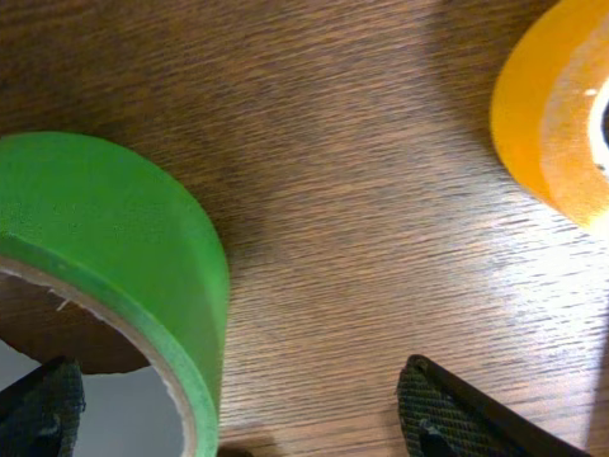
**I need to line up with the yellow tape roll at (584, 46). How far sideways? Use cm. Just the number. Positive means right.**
6.3

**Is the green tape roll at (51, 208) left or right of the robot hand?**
left

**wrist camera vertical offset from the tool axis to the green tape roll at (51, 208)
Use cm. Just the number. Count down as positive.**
-4.5

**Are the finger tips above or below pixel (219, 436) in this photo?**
above

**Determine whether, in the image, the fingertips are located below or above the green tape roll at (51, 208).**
below

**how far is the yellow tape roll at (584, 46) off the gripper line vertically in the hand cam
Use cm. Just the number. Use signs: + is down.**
-6.9

